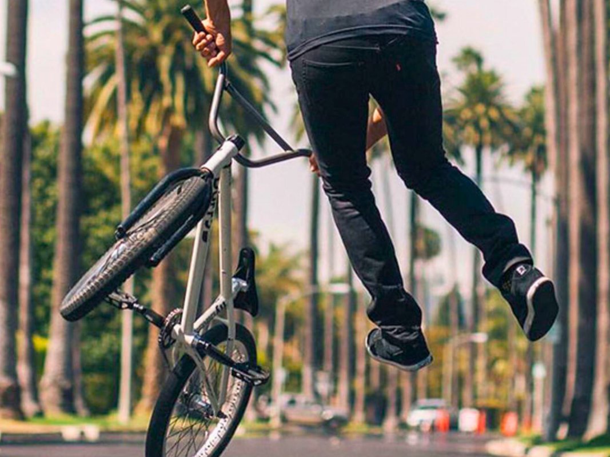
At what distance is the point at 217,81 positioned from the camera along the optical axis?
5178 mm

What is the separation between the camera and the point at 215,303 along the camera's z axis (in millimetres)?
5635

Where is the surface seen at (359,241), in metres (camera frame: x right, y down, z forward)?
(0.15, 0.04, 5.51)

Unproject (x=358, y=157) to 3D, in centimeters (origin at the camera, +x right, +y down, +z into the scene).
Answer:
(14, -19, 537)

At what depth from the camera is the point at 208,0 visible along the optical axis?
539cm

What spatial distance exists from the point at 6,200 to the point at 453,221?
145 ft

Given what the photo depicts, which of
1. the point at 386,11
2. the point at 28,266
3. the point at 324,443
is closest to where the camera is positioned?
the point at 386,11

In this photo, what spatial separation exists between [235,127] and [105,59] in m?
4.72

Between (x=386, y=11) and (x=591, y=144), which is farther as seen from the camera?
(x=591, y=144)

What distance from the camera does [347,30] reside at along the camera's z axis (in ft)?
16.2

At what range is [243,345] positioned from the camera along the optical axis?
5.78 meters

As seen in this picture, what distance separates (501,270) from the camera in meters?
5.42

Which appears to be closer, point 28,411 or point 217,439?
point 217,439

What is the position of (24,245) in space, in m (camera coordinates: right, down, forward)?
(-8.11, 0.49, 58.03)

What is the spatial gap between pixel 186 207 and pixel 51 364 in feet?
166

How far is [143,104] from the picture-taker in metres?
62.0

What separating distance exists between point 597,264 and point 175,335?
44.9 meters

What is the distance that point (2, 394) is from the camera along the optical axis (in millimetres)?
48338

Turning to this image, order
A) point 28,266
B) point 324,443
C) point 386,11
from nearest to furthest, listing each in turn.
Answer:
1. point 386,11
2. point 324,443
3. point 28,266

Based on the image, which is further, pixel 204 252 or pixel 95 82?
pixel 95 82

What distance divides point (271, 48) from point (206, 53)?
58770mm

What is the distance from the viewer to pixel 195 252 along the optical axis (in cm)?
532

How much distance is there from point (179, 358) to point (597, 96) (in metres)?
44.5
